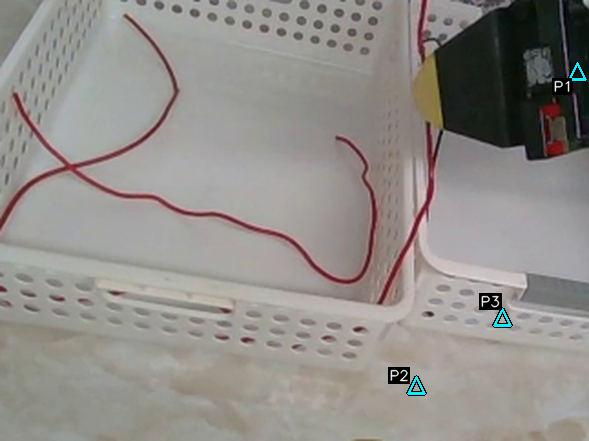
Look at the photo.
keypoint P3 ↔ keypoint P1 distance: 21.3 cm
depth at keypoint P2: 44.1 cm
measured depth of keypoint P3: 44.1 cm
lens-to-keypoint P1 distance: 26.6 cm
